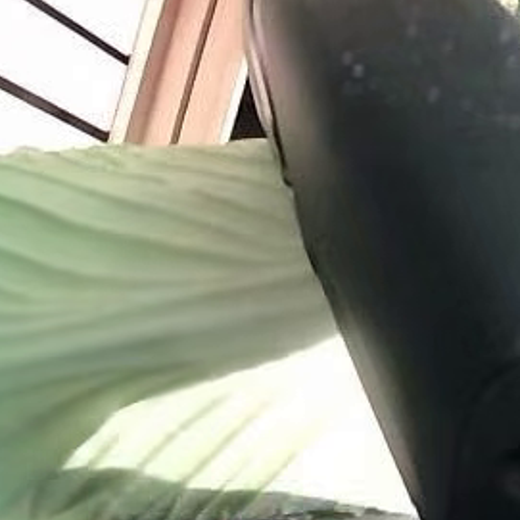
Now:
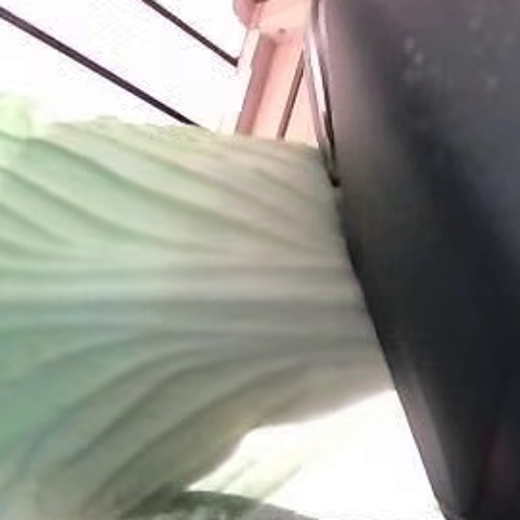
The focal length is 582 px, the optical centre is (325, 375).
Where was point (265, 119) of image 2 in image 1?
[180, 44]
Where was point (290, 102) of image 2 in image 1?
[205, 28]
